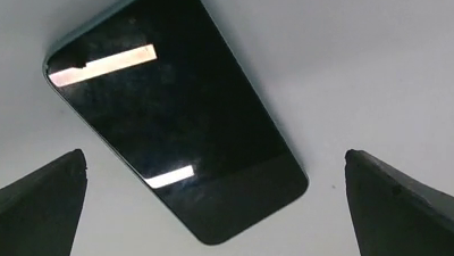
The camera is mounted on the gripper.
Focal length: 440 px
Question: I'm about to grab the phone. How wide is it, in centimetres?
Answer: around 6.9 centimetres

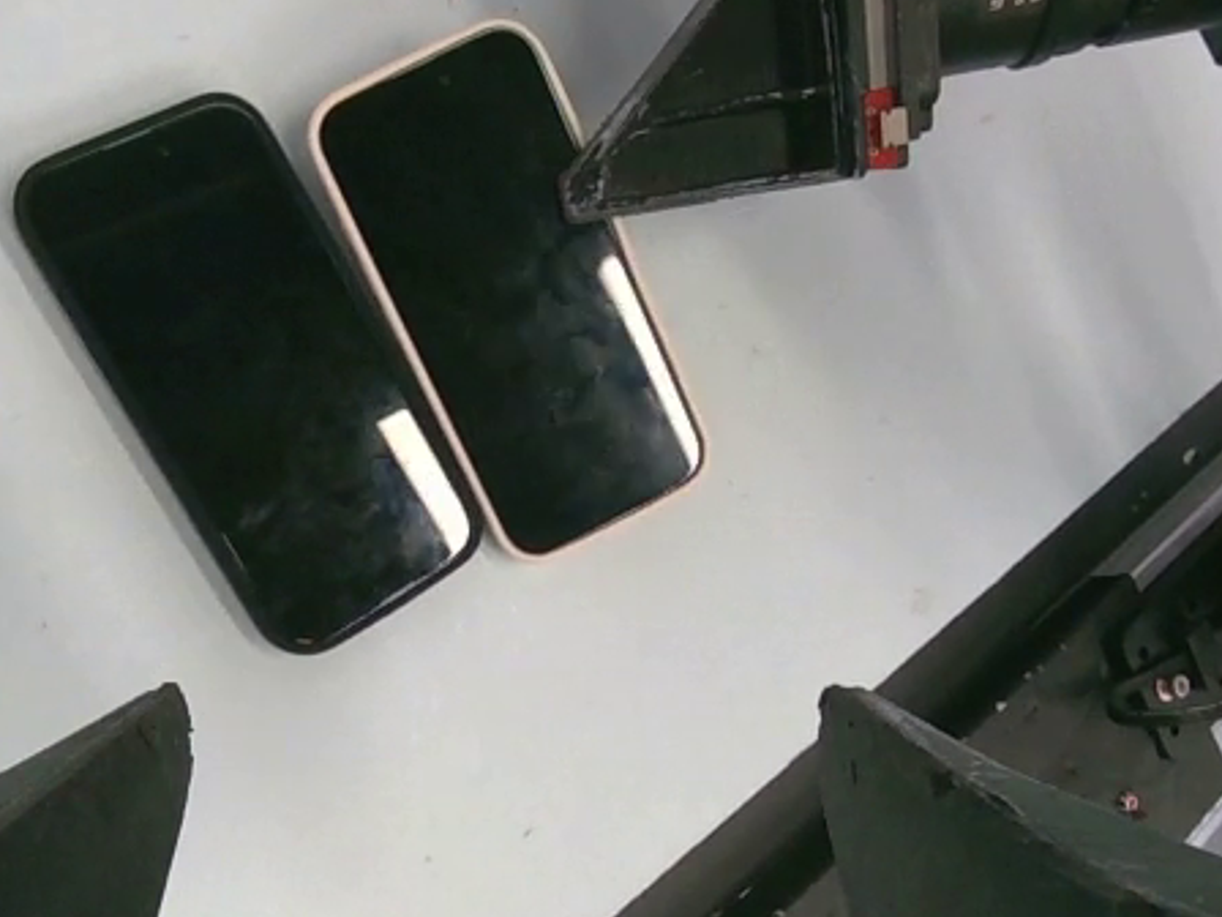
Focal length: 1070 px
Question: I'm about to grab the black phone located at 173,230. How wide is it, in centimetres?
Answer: around 7.7 centimetres

